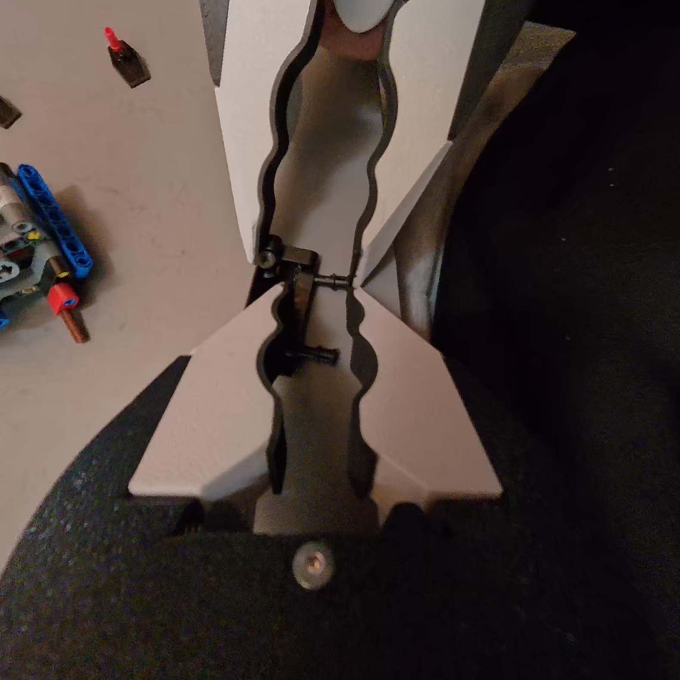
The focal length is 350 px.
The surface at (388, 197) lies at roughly 125 mm from the camera.
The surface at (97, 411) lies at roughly 142 mm from the camera.
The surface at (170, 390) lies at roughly 83 mm from the camera.
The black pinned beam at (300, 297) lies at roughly 152 mm from the camera.
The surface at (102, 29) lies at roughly 181 mm from the camera.
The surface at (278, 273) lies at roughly 154 mm from the camera.
